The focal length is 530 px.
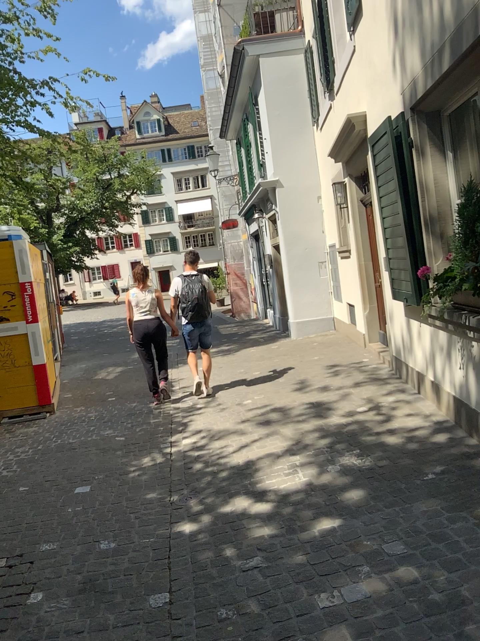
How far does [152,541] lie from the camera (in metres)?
3.05

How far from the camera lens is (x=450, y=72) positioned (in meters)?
3.28

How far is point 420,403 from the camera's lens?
4.58 m

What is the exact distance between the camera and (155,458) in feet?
14.4

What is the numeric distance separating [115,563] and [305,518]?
41.6 inches

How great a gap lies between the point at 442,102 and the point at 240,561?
330 cm

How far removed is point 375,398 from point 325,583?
2.80m

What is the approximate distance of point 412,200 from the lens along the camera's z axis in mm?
4180

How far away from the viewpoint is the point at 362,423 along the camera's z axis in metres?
4.38

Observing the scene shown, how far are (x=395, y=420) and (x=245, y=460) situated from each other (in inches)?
49.4

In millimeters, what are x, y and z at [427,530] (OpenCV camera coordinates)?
(917, 1042, 2623)

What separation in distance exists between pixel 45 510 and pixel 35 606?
3.71 feet

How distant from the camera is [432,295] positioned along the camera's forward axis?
425 centimetres

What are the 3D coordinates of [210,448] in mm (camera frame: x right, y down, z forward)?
(-258, 1080, 4453)

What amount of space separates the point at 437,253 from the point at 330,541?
245cm

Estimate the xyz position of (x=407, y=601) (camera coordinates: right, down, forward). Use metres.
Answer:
(0.67, 1.14, 2.16)

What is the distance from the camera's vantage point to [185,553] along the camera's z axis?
2855 millimetres

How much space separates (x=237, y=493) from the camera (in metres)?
3.49
